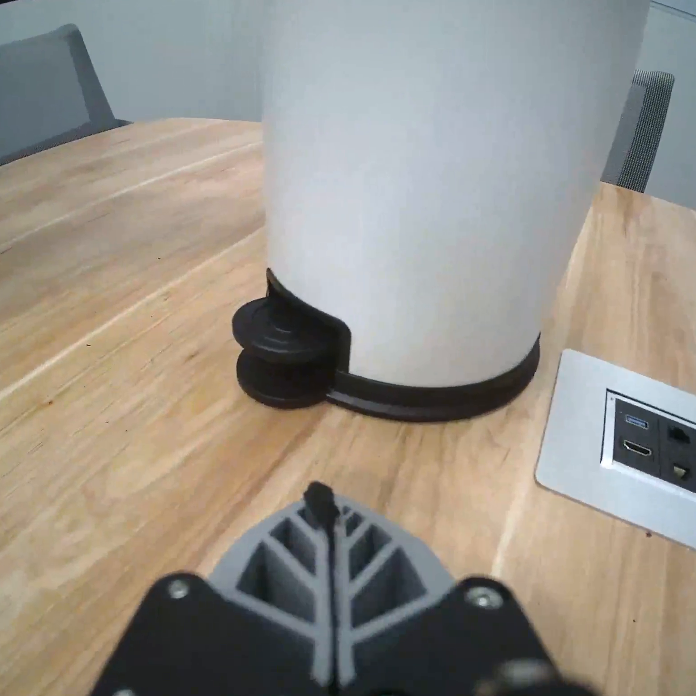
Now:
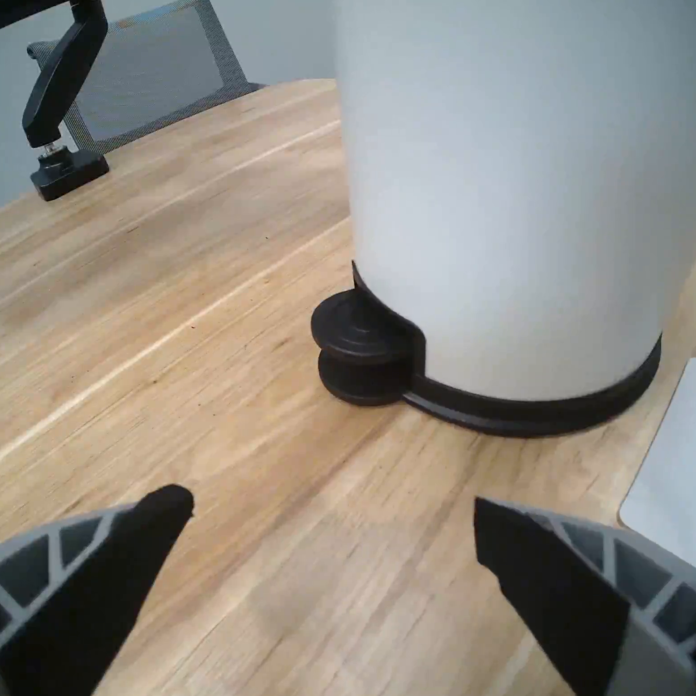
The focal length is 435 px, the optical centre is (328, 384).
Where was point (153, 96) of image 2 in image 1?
[15, 127]
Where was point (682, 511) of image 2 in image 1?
[586, 469]
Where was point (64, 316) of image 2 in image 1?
out of view
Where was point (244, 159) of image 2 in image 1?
[122, 186]
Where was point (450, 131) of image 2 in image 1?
[384, 134]
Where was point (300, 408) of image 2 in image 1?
[223, 416]
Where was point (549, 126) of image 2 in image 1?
[470, 132]
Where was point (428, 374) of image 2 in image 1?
[352, 370]
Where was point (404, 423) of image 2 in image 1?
[331, 420]
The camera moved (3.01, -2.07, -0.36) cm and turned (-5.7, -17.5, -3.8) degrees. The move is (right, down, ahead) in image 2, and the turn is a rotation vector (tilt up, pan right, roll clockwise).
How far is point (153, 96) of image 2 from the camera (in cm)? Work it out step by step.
In image 1: (15, 127)
Lens distortion: too large to triangulate
Depth ≈ 91.4 cm
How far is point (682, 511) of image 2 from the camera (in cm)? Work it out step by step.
In image 1: (586, 469)
Lens distortion: too large to triangulate
Depth ≈ 16.5 cm
